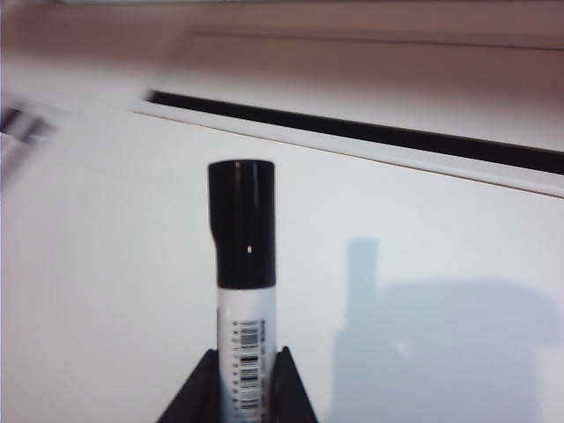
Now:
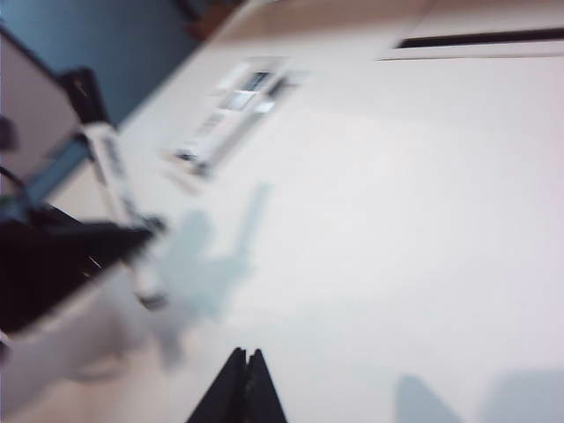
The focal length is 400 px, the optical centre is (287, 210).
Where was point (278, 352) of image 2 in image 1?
out of view
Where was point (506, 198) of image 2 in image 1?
hidden
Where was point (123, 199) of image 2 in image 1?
out of view
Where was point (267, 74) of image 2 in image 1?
[20, 112]
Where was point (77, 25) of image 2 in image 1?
out of view
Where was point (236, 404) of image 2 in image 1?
on the gripper
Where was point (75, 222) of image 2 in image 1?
out of view
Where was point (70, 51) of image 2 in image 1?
out of view
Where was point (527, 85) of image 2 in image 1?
hidden
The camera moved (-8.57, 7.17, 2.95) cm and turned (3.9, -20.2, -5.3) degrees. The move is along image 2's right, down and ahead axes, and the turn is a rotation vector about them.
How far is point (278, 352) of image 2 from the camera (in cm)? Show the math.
In image 1: out of view, so can't triangulate
Depth ≈ 24.5 cm
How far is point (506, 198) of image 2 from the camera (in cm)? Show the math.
In image 1: hidden, so can't triangulate
Depth ≈ 22.3 cm
